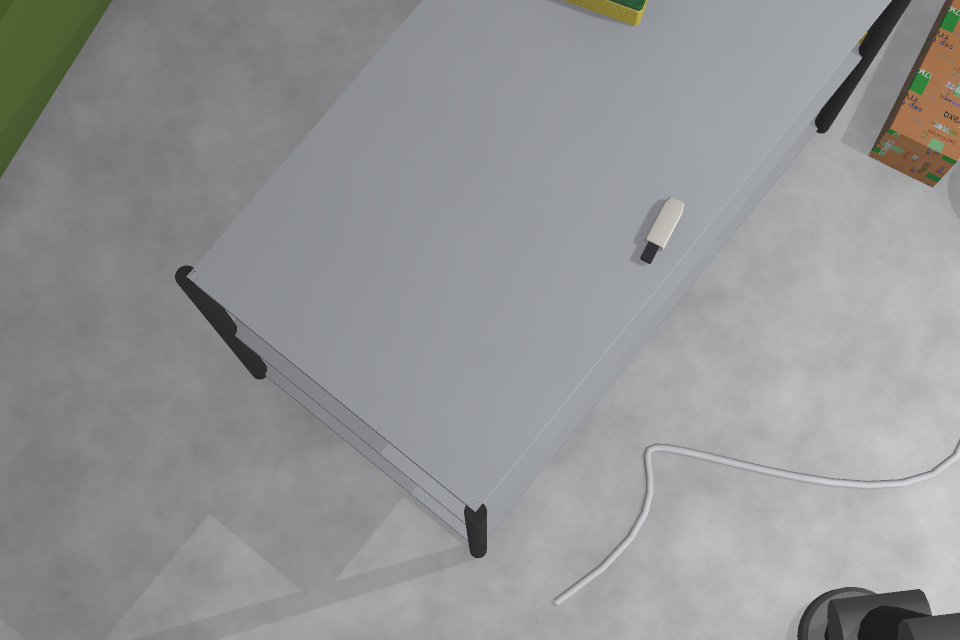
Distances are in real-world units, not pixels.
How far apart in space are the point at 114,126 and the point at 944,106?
71.8 centimetres

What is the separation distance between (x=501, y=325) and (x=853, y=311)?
1.735 ft

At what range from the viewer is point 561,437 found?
1669 millimetres

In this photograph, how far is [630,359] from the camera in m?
1.681

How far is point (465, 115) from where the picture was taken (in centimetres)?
129.4

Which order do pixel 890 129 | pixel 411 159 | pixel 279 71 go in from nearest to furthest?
1. pixel 411 159
2. pixel 890 129
3. pixel 279 71

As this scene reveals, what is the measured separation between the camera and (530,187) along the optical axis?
1.286 meters

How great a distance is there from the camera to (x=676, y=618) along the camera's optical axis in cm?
165.3

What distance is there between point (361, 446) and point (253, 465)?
9.5 centimetres

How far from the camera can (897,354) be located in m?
1.691

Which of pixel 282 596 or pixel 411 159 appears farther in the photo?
pixel 282 596

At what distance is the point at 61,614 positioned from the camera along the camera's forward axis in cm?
165.5

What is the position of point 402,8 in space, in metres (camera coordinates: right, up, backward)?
(-0.069, 0.278, -1.747)

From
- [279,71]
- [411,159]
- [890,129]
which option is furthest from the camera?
[279,71]

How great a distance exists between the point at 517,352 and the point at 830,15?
1.016 feet

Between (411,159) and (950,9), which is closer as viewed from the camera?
(411,159)

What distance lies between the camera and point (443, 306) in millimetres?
1272

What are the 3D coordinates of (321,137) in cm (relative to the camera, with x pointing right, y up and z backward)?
(-10.5, 12.1, -129.2)

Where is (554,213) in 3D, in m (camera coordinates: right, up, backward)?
(0.049, 0.070, -1.283)

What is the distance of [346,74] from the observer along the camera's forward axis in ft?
5.697

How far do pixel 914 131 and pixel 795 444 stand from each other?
0.284 metres

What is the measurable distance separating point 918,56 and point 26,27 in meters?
0.769
